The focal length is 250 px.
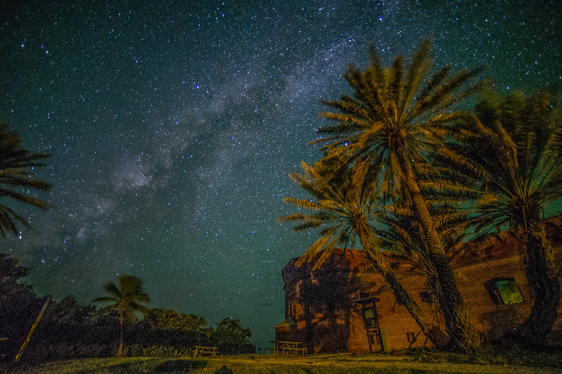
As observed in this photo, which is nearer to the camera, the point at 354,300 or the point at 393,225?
the point at 393,225

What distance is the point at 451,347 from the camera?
960 cm

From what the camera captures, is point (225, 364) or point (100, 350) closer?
point (225, 364)

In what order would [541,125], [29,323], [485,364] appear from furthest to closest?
[29,323] → [541,125] → [485,364]

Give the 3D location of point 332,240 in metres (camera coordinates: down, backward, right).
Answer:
(2.89, -13.62, 2.82)

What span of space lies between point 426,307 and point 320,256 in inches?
598

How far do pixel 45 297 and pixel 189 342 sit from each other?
12.7 metres

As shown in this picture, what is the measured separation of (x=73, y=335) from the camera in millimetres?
21016

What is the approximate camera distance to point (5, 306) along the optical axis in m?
17.0

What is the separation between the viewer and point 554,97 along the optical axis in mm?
9375

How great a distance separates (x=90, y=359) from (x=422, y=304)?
2774 centimetres

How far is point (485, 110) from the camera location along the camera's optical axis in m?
11.0

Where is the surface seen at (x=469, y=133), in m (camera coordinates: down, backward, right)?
(-2.23, -10.48, 7.88)

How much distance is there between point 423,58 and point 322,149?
5971 millimetres

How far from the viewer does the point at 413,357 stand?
384 inches

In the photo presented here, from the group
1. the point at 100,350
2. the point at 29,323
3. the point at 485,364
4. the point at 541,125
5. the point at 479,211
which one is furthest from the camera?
the point at 100,350

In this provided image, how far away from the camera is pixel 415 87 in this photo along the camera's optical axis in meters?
10.5

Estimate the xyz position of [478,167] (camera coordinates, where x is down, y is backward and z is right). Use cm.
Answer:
(-85, -1082, 853)

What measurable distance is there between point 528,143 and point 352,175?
693cm

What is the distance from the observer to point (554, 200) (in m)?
11.1

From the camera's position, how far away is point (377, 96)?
34.2 feet

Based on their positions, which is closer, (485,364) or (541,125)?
(485,364)

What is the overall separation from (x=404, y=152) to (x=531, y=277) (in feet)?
24.0
